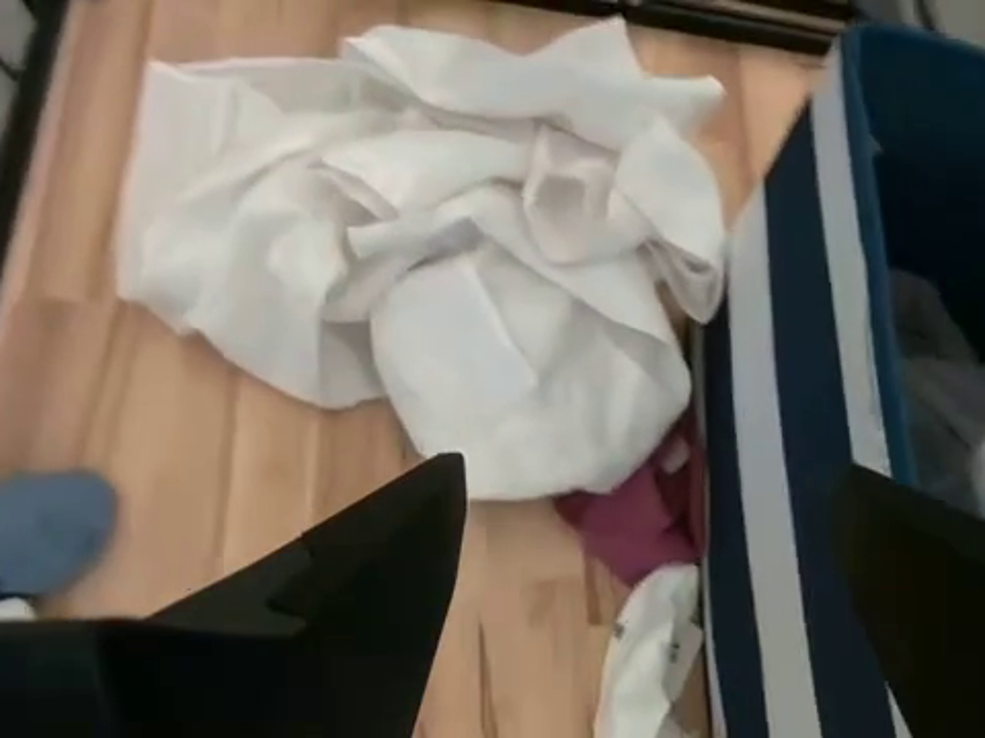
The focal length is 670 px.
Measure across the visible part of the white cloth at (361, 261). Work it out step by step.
Physical size ≈ 39.1 cm
Opposite edges: (117, 265), (722, 257)
Size in pixels = sqrt((722 - 117)^2 + (265 - 257)^2) = 605 px
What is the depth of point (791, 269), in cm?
33.7
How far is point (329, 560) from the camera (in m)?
0.068
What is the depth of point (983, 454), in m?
0.335
